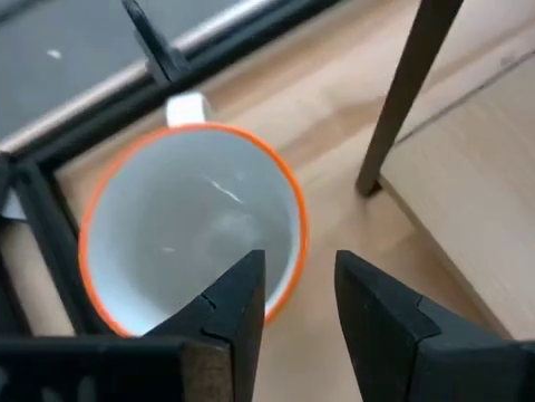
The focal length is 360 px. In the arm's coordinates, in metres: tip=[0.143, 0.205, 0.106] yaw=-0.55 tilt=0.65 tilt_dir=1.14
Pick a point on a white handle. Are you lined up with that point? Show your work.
White handle: at (186, 105)
Where the gripper would land if lowered vertically: (307, 291)
Gap right in the image ≈ -0.051 m
Gap up in the image ≈ 0.075 m
Image right, in the arm's axes = (cos(yaw), sin(yaw)) = (cos(-0.55), sin(-0.55)) = (0.853, -0.523)
Image up, in the arm's axes = (-sin(yaw), cos(yaw)) = (0.523, 0.853)
Move = gap right * image right + gap up * image up = -0.051 * (0.853, -0.523) + 0.075 * (0.523, 0.853) = (-0.004, 0.091) m
New position = tip + move = (0.143, 0.205) + (-0.004, 0.091) = (0.139, 0.296) m
Distance to move = sqrt((-0.004)^2 + 0.091^2) = 0.091 m
Lined up (within 0.02 m)? 0.091 >= 0.02, so no
